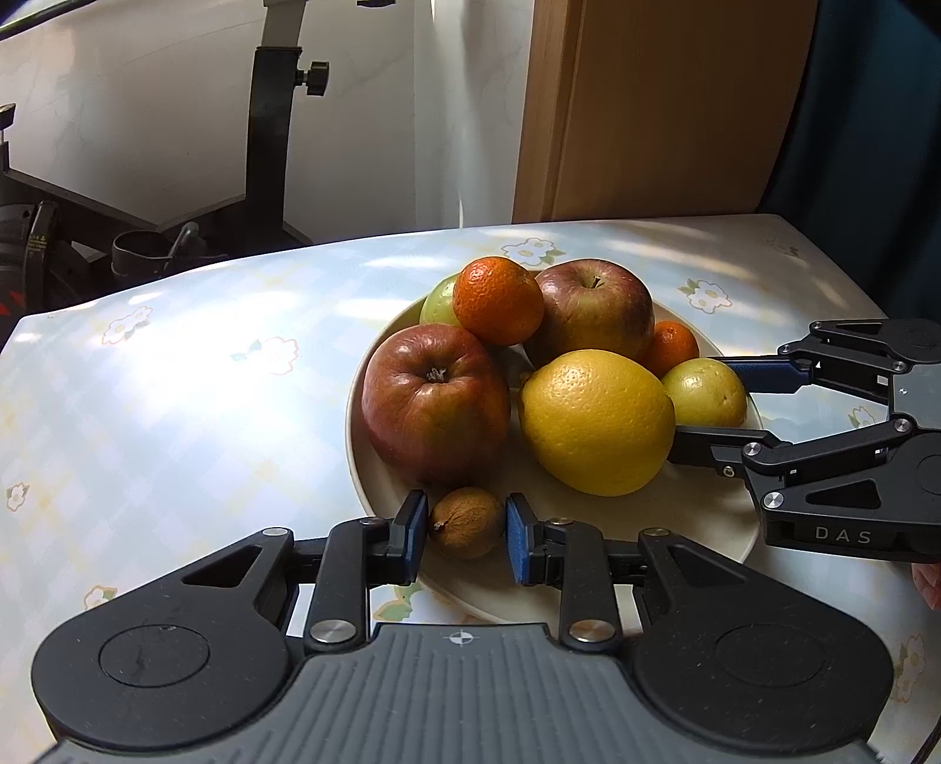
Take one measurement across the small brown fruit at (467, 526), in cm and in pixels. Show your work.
Real span ≈ 2.6 cm
Edge pixels: (467, 486), (467, 560)
Span in the image = 560 - 486 = 74 px
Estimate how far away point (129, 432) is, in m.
0.196
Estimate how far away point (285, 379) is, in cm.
22.3
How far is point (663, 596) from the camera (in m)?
0.070
